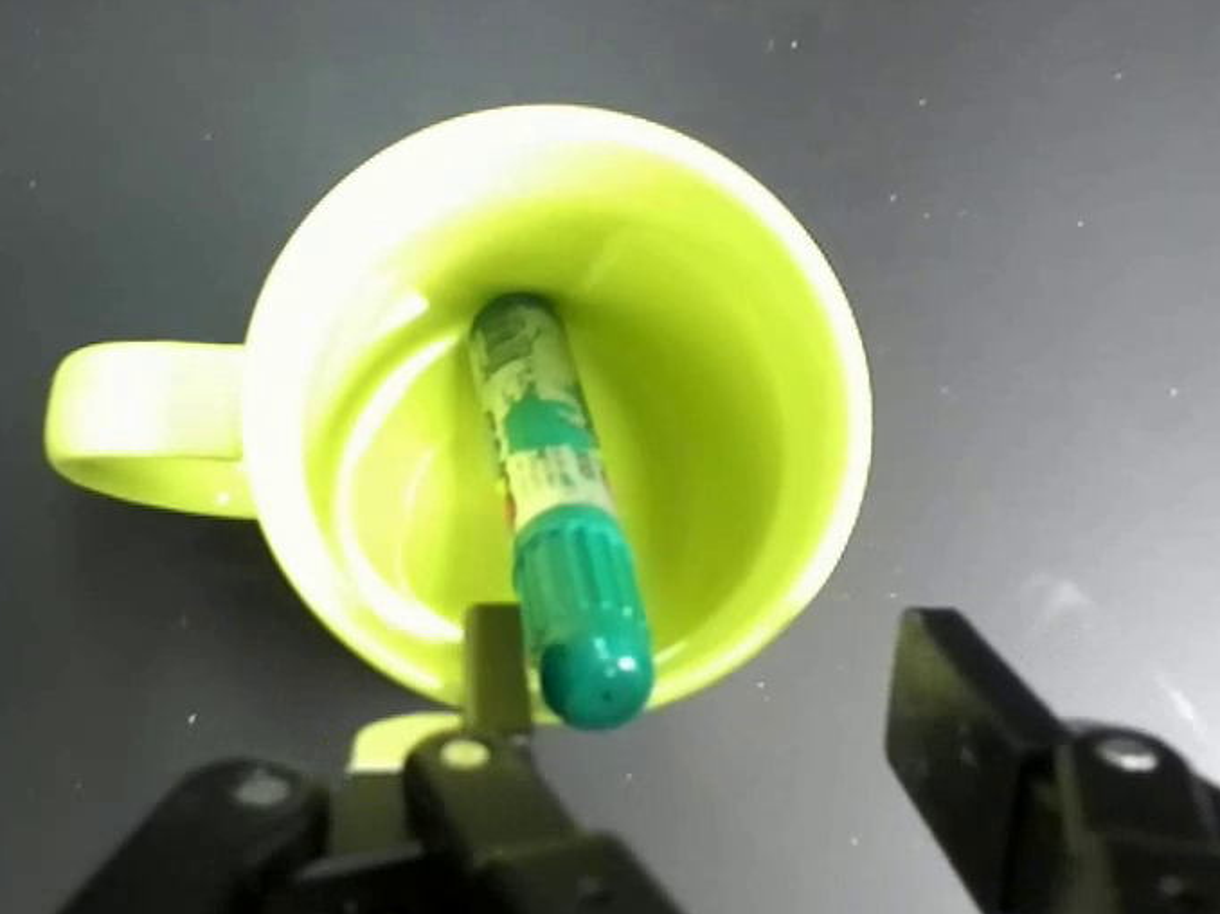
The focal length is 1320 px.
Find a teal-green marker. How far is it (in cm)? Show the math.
Position in the image: (564, 484)
Edges: (509, 521), (614, 502)
Apparent size = √((614 − 509)² + (521 − 502)²) = 107 px
Actual size ≈ 1.5 cm
Depth = focal length × actual size / apparent size = 1320 × 1.5 / 107 = 18.5 cm
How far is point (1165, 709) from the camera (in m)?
0.276
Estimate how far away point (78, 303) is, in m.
0.276
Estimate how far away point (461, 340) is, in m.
0.266
